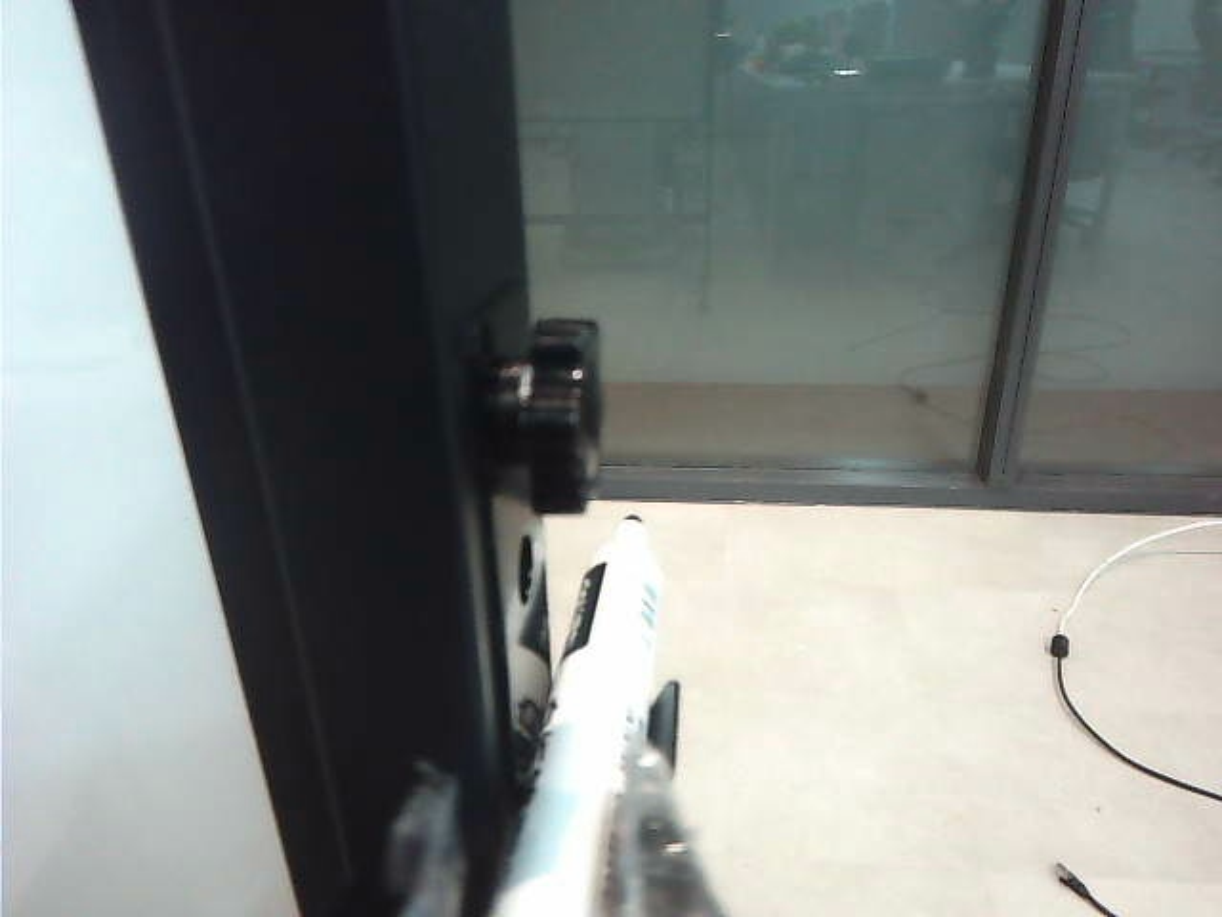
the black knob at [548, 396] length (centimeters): 2
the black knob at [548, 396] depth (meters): 0.09
